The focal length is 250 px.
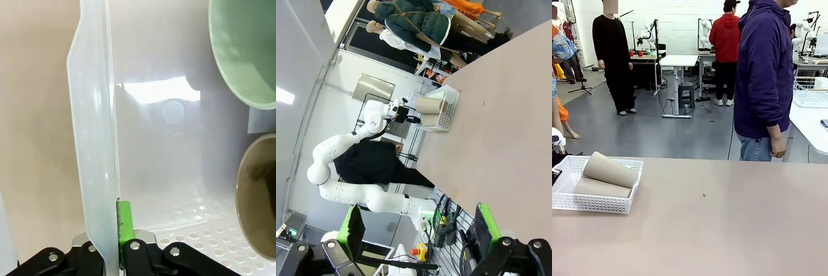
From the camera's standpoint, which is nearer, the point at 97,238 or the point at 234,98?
the point at 97,238

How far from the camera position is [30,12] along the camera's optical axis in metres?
0.161

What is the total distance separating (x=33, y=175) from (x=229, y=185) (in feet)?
0.570

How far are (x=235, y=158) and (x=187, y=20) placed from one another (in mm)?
123

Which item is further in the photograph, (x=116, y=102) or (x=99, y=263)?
(x=116, y=102)

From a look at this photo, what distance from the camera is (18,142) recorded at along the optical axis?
0.188 m

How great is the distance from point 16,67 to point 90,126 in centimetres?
12.3

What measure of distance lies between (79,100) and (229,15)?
0.127 m

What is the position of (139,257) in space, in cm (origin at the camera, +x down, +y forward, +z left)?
(5.1, 10.1, -0.2)

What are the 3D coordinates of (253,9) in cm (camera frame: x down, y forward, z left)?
(-8.7, 14.6, -8.2)

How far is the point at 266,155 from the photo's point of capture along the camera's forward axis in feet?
0.599

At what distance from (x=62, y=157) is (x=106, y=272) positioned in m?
0.118

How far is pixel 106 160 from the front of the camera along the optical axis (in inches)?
3.63

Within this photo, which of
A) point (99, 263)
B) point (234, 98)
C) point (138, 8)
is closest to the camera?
point (99, 263)

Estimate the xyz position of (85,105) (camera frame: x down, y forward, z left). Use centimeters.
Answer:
(-1.1, 8.4, 1.8)

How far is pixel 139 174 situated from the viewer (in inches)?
7.92

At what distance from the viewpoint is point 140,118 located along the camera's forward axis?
0.623 ft

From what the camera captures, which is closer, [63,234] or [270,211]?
[270,211]

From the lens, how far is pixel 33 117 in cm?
18.5

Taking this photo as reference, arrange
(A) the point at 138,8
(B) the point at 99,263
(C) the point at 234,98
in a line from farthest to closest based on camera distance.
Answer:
(C) the point at 234,98 → (A) the point at 138,8 → (B) the point at 99,263

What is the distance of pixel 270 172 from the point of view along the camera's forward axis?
188 millimetres

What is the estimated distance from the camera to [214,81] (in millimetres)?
195

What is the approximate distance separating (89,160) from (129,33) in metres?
0.120
